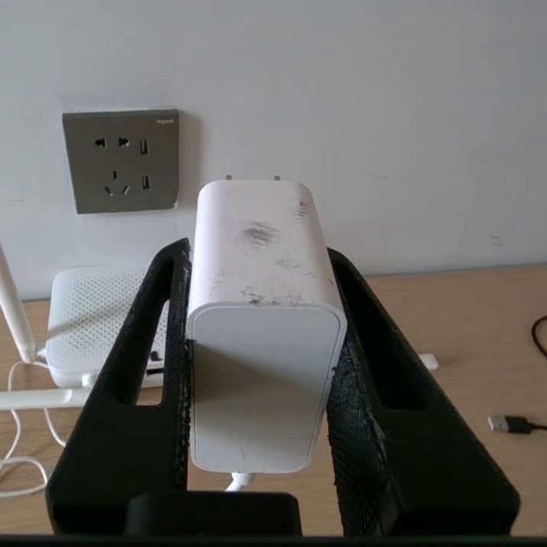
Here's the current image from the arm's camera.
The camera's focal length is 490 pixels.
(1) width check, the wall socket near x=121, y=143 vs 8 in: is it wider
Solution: No
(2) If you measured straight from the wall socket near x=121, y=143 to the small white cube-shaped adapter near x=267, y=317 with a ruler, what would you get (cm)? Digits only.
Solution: 31.3
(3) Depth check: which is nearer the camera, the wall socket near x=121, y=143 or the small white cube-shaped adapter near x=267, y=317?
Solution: small white cube-shaped adapter
